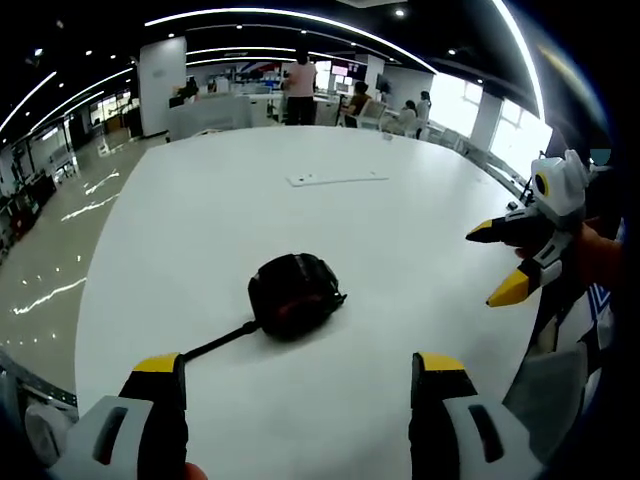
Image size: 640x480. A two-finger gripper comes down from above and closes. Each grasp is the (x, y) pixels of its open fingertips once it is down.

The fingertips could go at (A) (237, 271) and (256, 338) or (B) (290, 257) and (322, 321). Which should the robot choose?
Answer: B

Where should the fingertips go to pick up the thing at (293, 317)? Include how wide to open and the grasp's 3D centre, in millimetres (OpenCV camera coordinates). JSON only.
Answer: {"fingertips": [[257, 263], [288, 335]], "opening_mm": 86, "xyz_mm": [-35, 41, 197]}

